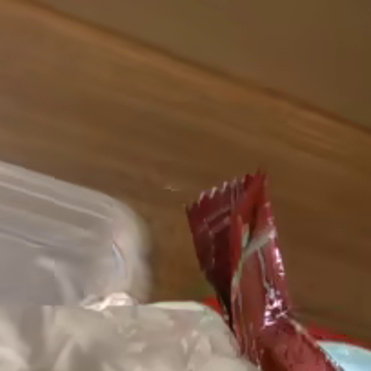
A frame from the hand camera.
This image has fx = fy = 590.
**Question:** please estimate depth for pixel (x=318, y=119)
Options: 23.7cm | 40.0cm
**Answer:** 40.0cm

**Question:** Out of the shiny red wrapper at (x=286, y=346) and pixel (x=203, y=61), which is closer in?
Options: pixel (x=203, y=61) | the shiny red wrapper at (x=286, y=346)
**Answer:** the shiny red wrapper at (x=286, y=346)

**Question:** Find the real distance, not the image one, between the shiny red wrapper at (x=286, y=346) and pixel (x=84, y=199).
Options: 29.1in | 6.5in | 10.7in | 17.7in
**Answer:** 10.7in

